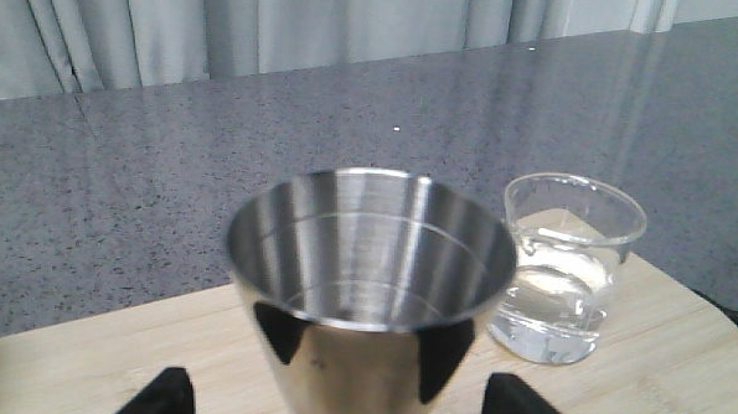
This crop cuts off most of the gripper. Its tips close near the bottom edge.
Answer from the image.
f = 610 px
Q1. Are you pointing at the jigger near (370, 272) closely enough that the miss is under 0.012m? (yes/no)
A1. no

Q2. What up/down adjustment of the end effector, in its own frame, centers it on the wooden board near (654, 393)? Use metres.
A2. Move the gripper 0.063m down.

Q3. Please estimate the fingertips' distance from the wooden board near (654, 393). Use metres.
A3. About 0.164m straight-line.

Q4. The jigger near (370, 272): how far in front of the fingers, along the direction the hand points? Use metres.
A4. It's 0.014m.

